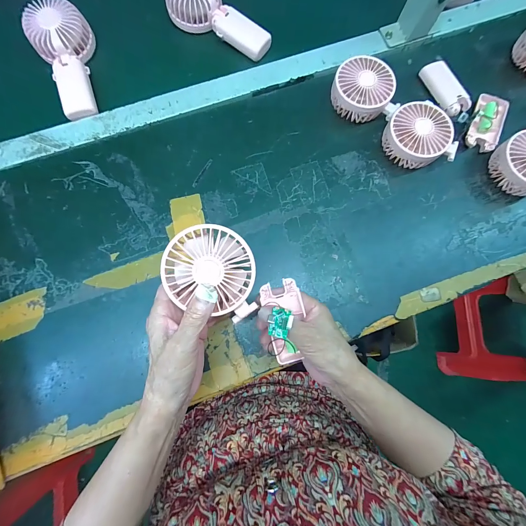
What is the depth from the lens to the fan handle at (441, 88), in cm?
41.7
